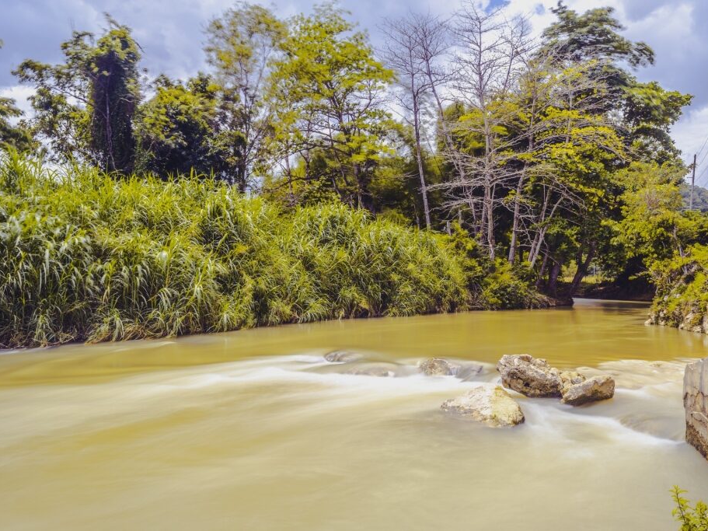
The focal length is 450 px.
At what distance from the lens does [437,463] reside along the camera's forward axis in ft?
6.89

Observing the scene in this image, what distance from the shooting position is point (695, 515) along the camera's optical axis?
1.49 metres

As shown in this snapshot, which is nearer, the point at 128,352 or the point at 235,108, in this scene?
the point at 128,352

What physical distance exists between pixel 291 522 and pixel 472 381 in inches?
93.7

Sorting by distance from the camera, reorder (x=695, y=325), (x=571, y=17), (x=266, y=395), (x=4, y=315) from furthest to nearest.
(x=571, y=17)
(x=695, y=325)
(x=4, y=315)
(x=266, y=395)

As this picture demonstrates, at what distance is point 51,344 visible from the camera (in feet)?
18.6

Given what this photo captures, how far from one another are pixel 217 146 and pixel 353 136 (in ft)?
14.4

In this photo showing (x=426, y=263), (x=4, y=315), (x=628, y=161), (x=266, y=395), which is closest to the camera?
(x=266, y=395)

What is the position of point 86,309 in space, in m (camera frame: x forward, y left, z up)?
(6.04, 3.49, -0.57)

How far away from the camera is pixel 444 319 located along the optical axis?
9.44 metres

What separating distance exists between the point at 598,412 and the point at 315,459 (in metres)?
1.81

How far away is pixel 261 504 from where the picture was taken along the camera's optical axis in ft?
5.75

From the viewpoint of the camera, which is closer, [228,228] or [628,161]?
[228,228]

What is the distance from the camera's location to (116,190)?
7.36m

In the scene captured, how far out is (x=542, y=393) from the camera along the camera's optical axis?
10.1 feet

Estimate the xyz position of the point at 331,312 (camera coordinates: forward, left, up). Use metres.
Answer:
(9.08, 0.44, -0.94)

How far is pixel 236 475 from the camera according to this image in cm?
203

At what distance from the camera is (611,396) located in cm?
295

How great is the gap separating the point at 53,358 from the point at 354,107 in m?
13.0

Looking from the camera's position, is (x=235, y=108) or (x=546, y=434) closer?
(x=546, y=434)

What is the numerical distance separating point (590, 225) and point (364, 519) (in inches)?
628

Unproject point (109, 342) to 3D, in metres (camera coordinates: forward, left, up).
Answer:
(5.88, 3.11, -0.98)

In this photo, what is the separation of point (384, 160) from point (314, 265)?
30.6 feet
